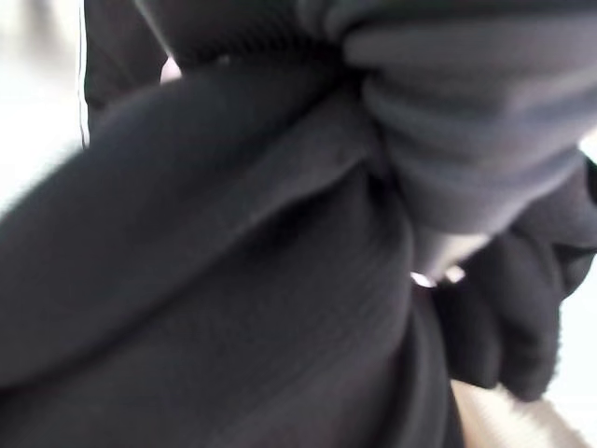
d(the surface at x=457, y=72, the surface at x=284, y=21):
35 millimeters.
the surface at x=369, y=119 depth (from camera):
68 millimeters.
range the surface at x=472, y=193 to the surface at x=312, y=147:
40 millimeters.
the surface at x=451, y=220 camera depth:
76 millimeters.
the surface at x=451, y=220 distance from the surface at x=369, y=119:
34 millimeters.
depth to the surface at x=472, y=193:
69 millimeters.
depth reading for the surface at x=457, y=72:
53 millimeters.
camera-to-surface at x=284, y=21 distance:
58 millimeters.
